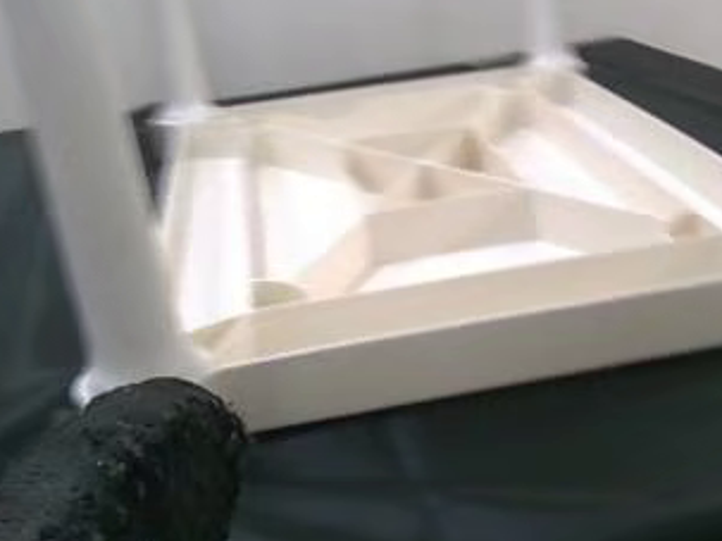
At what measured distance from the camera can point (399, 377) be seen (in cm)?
41.2

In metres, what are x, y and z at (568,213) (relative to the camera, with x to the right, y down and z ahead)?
(0.120, -0.033, 0.556)

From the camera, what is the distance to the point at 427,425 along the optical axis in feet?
1.31

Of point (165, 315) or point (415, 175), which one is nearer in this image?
point (165, 315)

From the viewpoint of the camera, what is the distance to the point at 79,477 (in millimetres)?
75

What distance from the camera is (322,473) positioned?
375 mm

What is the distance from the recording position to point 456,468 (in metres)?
0.37

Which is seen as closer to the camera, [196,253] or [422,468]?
[422,468]

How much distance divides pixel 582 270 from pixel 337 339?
12.2 cm

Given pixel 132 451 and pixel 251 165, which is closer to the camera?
pixel 132 451

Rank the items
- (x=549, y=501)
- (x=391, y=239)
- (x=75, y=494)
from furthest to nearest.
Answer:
(x=391, y=239) → (x=549, y=501) → (x=75, y=494)

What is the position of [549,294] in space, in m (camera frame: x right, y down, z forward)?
(0.087, 0.011, 0.443)

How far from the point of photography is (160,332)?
389mm

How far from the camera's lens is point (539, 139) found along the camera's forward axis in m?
0.72

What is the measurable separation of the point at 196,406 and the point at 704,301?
0.37 metres

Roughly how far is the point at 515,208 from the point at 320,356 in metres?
0.21

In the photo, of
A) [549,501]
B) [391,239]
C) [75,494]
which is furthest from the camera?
[391,239]

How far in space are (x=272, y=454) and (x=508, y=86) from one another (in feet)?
1.72

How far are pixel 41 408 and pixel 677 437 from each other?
0.898 feet

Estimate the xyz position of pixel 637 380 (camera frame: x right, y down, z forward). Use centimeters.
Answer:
(12.0, 4.8, 41.2)

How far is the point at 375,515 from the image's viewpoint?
0.35 metres

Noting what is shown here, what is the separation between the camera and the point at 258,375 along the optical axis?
0.40m

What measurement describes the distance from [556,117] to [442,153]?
4.44 inches
